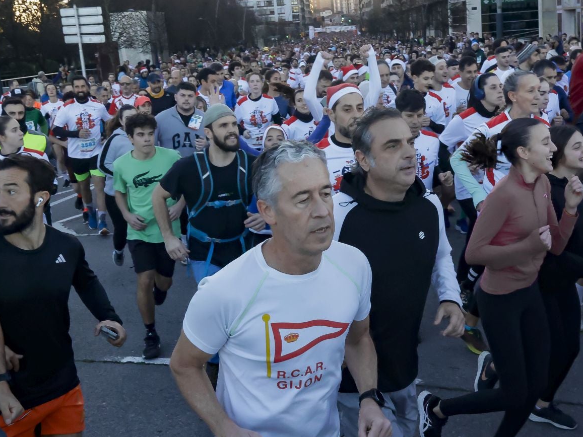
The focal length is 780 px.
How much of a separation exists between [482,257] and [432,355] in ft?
7.21

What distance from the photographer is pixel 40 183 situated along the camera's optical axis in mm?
3669

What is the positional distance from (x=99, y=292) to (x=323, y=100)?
5.57 m

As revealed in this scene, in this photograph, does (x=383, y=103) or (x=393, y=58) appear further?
(x=393, y=58)

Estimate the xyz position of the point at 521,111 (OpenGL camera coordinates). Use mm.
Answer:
(1722, 808, -5736)

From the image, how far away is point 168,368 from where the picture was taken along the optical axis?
6054mm

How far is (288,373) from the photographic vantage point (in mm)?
2598

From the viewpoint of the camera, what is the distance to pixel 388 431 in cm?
264

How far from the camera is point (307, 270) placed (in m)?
2.59

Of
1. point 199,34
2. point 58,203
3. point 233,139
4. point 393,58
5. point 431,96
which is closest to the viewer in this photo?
point 233,139

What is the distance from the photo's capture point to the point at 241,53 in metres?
54.8

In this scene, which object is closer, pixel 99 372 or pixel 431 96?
pixel 99 372

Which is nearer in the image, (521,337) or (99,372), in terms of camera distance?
(521,337)

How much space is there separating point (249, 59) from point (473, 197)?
32594 millimetres

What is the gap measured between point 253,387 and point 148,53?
4698 cm

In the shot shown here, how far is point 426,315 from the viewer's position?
688 cm

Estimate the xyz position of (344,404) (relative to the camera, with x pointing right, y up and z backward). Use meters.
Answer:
(0.23, -0.82, -3.42)

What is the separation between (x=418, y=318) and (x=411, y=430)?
0.50 metres

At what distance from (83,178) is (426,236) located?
30.8 ft

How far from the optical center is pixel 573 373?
5.29 meters

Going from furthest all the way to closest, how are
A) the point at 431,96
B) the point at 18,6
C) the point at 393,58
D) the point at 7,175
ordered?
the point at 18,6, the point at 393,58, the point at 431,96, the point at 7,175

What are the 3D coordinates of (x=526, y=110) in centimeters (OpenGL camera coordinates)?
(175, 81, -569)

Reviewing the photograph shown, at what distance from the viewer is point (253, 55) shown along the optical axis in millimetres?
42286
